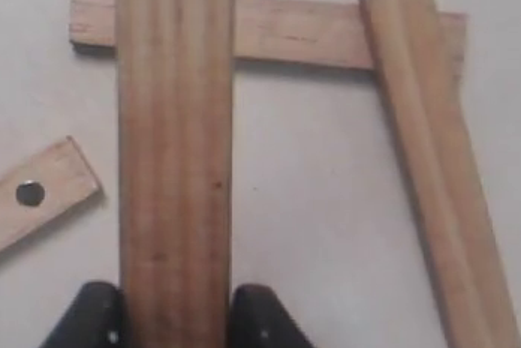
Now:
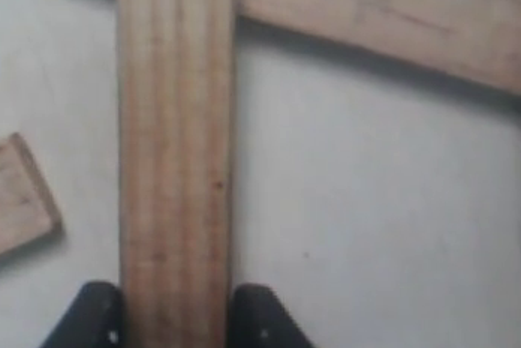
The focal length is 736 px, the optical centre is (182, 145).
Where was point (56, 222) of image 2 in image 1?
[99, 187]
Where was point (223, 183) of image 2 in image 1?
moved
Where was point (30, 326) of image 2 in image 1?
[90, 254]
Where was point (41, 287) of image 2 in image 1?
[94, 229]
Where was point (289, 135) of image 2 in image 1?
[233, 116]
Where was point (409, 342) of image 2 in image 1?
[323, 233]
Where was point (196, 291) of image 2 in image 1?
moved
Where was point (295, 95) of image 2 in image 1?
[234, 91]
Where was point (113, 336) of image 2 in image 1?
on the gripper
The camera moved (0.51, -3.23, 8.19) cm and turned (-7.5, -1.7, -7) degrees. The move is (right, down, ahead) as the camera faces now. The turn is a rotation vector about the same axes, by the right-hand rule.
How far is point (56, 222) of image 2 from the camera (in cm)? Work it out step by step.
Match in image 1: (99, 187)
Lens distortion: small
Corrected for the turn = (99, 187) rotated by (7.5, 1.7, 7) degrees = (122, 82)
Parallax in y = 82 - 222 = -140 px
Pixels from centre = 82 - 145 = -63 px
Depth = (focal length * move down - pixels from centre * move ahead) / parallax = (736 * (-3.23) - (-63) * 8.19) / (-140) = (-2377.28 - (-515.97)) / (-140) = -1861.31 / (-140) = 13.3 cm
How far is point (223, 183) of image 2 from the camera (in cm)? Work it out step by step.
Match in image 1: it moved, so can't triangulate
Estimated depth: about 10.7 cm
